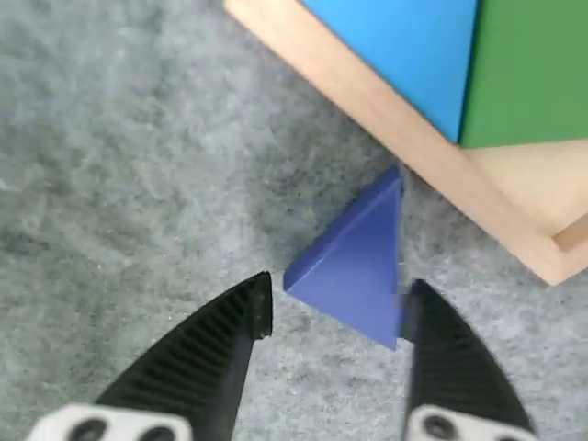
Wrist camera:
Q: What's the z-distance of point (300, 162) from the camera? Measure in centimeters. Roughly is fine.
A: 12 cm
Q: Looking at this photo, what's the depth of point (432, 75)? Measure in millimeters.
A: 102 mm
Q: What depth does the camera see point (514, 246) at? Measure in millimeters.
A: 126 mm
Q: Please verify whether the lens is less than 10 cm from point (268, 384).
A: no
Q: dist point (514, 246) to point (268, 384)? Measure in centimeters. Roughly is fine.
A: 11 cm
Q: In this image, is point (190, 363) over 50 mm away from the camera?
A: yes
